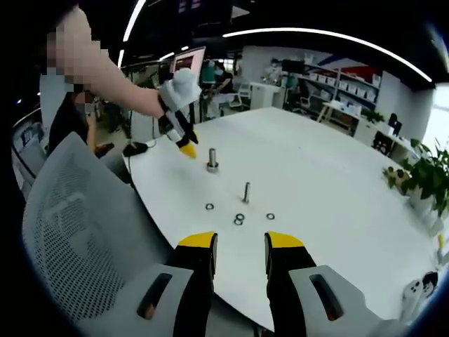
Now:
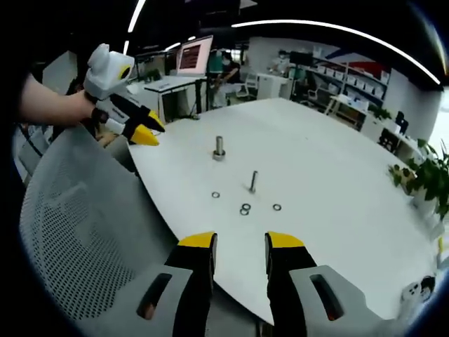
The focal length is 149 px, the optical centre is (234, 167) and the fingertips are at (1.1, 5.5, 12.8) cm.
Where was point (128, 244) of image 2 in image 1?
[125, 254]
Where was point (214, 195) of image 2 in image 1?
[208, 207]
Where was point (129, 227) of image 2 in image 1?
[126, 237]
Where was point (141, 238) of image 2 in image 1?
[138, 248]
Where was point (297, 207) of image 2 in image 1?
[291, 215]
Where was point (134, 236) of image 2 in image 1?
[131, 246]
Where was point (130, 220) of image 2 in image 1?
[127, 231]
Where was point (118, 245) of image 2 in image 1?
[116, 254]
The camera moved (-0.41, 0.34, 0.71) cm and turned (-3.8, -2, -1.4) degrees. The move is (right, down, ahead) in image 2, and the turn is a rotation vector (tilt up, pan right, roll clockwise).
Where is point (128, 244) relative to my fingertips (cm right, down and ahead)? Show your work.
Same point in image 1: (125, 254)
Lens distortion: too large to triangulate
Depth ≈ 20.0 cm
Right of the camera ≈ -20.4 cm
Down from the camera ≈ 14.8 cm
Offset = (right, down, depth) - fingertips = (-20.4, 14.8, 20.0) - (1.1, 5.5, 12.8) = (-21.5, 9.3, 7.2) cm
Would the fingertips close on that exact spot? no
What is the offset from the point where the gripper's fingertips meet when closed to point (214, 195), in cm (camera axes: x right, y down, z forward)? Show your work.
Same point in image 1: (208, 207)
Lens distortion: small
With the camera's turn undone = (208, 207) rotated by (3.8, 2, 1.4) degrees = (213, 196)
Parallax in x = 213 - 214 = -1 px, too small to triangulate
Depth ≈ 32.4 cm
Right of the camera ≈ -4.4 cm
Down from the camera ≈ 6.3 cm
Offset = (right, down, depth) - fingertips = (-4.4, 6.3, 32.4) - (1.1, 5.5, 12.8) = (-5.5, 0.8, 19.6) cm
Would the fingertips close on that exact spot? no
